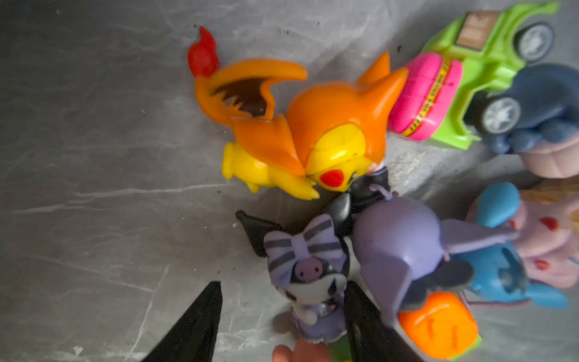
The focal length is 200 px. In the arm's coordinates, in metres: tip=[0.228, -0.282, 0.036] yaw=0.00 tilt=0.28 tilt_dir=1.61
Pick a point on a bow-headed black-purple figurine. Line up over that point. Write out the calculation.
Bow-headed black-purple figurine: pixel (308, 275)
Spot straight below the gripper: (283, 292)
Error right in the picture ≈ 0.010 m
Error up in the picture ≈ 0.018 m
Picture right, in the arm's axes = (cos(yaw), sin(yaw)) = (cos(0.00), sin(0.00)) = (1.000, 0.000)
Picture up, in the arm's axes = (-sin(yaw), cos(yaw)) = (0.000, 1.000)
Move = error right × picture right + error up × picture up = 0.010 × (1.000, 0.000) + 0.018 × (0.000, 1.000) = (0.010, 0.018) m
Goal = tip + move = (0.228, -0.282) + (0.010, 0.018) = (0.238, -0.264) m
Length of the move = √(0.010² + 0.018²) = 0.021 m
Lined up to begin with (within 0.02 m)? 0.021 ≥ 0.02, so no
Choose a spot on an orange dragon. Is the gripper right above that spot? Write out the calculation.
Orange dragon: pixel (313, 125)
Spot straight below the gripper: (283, 292)
Error right in the picture ≈ 0.010 m
Error up in the picture ≈ 0.070 m
Picture right, in the arm's axes = (cos(yaw), sin(yaw)) = (cos(0.00), sin(0.00)) = (1.000, 0.000)
Picture up, in the arm's axes = (-sin(yaw), cos(yaw)) = (0.000, 1.000)
Move = error right × picture right + error up × picture up = 0.010 × (1.000, 0.000) + 0.070 × (0.000, 1.000) = (0.010, 0.070) m
Goal = tip + move = (0.228, -0.282) + (0.010, 0.070) = (0.238, -0.212) m
Length of the move = √(0.010² + 0.070²) = 0.071 m
Lined up (within 0.02 m)? 0.071 ≥ 0.02, so no
